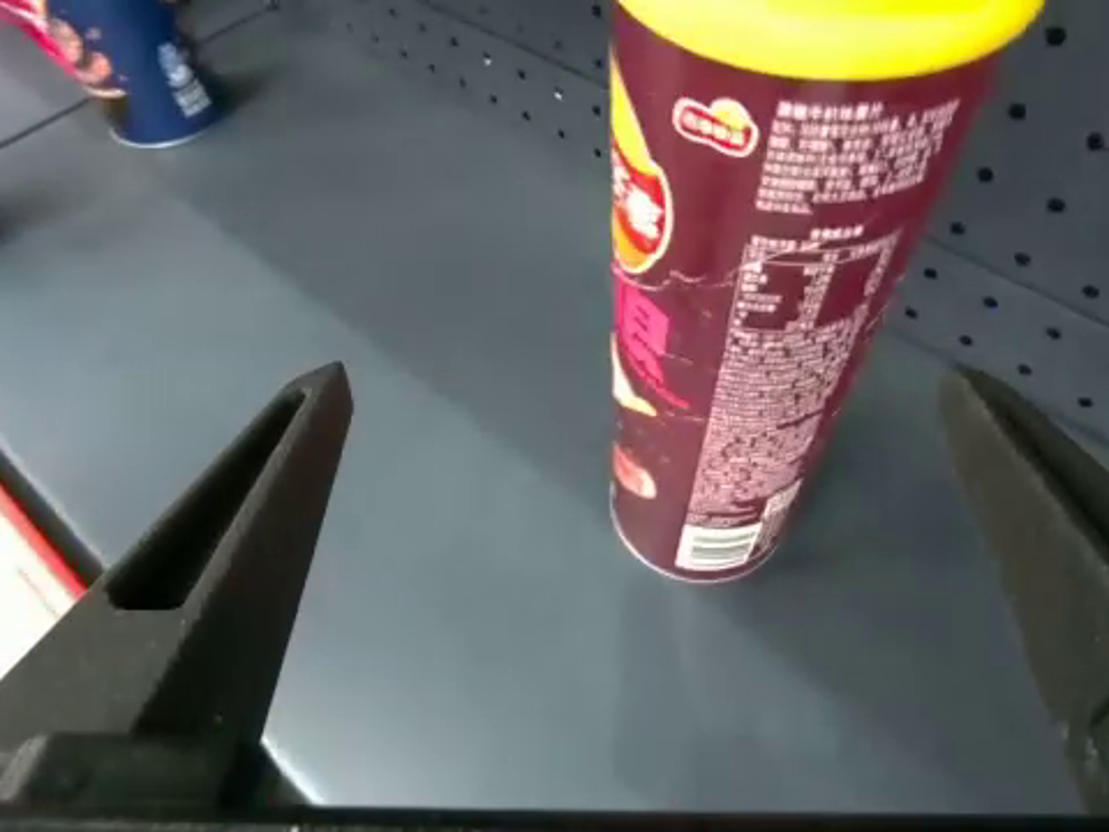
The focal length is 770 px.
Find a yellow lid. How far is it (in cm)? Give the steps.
Location: (795, 38)
Edges: (671, 40), (1008, 40)
Apparent size = 1008 - 671 = 337 px
Real size ≈ 4.6 cm
Depth = focal length · real size / apparent size = 770 · 4.6 / 337 = 10.5 cm
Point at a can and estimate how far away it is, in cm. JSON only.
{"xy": [795, 102], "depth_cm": 10.8}
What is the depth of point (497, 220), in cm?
38.1
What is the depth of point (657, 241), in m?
0.143
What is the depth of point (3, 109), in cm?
44.0
